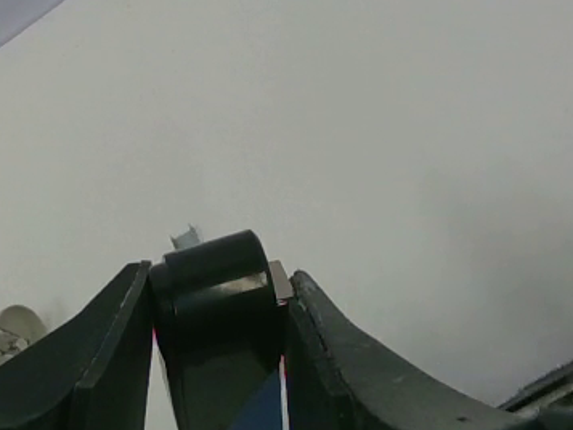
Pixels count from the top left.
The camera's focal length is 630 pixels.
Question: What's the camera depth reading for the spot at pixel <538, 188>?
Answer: The depth is 0.284 m.

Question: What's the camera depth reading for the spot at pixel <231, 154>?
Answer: The depth is 0.361 m.

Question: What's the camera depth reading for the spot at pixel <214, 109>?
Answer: The depth is 0.385 m.

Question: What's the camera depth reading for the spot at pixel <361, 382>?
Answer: The depth is 0.083 m.

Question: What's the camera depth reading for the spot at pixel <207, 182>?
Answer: The depth is 0.358 m.

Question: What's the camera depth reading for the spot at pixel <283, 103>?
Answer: The depth is 0.366 m.

